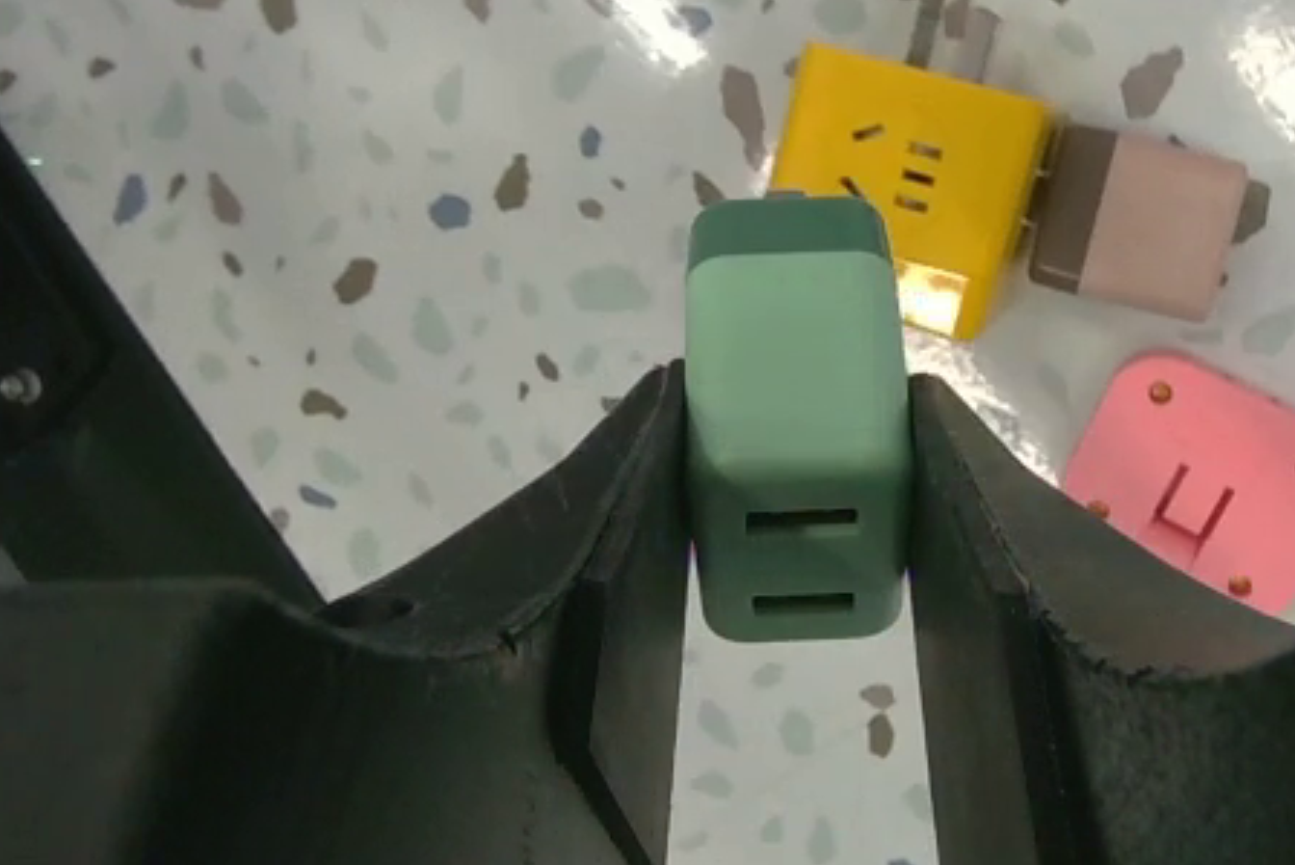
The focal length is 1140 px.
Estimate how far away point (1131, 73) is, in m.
0.300
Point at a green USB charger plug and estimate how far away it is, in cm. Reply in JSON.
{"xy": [799, 403], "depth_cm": 12.9}
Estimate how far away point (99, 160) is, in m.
0.414
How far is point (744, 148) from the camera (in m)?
0.336
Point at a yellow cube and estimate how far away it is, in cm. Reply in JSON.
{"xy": [935, 146], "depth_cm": 26.0}
